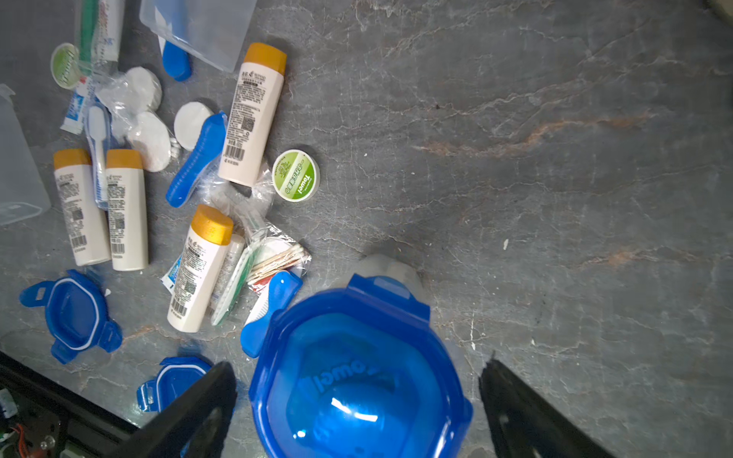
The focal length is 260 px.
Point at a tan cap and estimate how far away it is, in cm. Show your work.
Location: (263, 54)
Edge pixels: (247, 50), (285, 63)
Apparent span = √((285 - 247)² + (63 - 50)²) = 40 px
True span ≈ 3.6 cm
Distance = focal length · true span / apparent span = 260 · 3.6 / 40 = 23.4 cm
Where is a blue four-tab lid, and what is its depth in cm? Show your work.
Location: (355, 390)
Edge pixels: (256, 366), (453, 366)
Apparent span = 453 - 256 = 197 px
True span ≈ 7.9 cm
Distance = focal length · true span / apparent span = 260 · 7.9 / 197 = 10.4 cm
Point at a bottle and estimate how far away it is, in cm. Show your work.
Location: (258, 89)
Edge pixels: (231, 108), (272, 119)
Apparent span = √((272 - 231)² + (119 - 108)²) = 42 px
True span ≈ 3.7 cm
Distance = focal length · true span / apparent span = 260 · 3.7 / 42 = 22.9 cm
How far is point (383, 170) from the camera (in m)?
0.24
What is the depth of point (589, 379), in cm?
21.4
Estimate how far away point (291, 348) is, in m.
0.10
